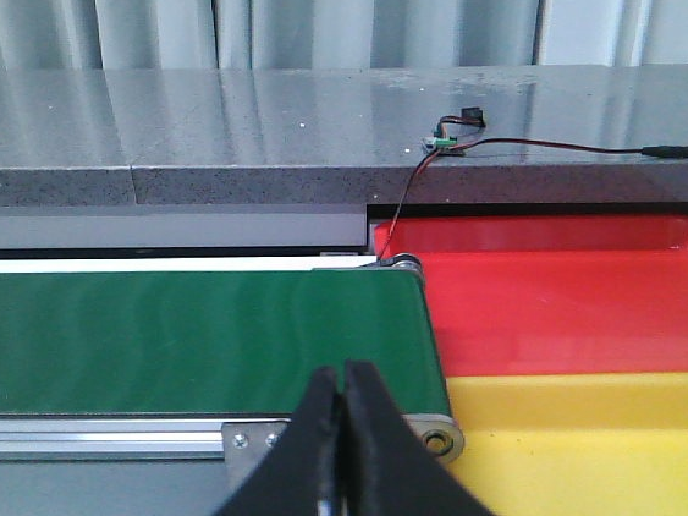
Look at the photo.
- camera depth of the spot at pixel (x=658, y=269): 22.3 in.
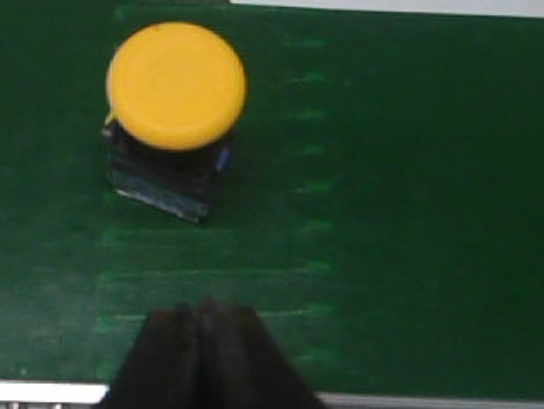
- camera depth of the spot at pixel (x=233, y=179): 11.7 in.
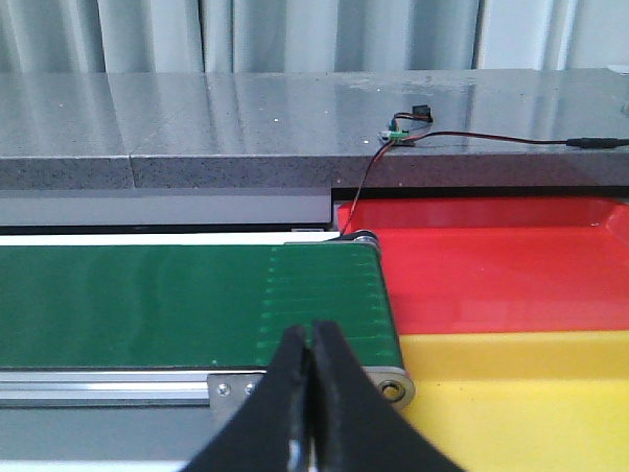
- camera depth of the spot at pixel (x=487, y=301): 18.4 in.
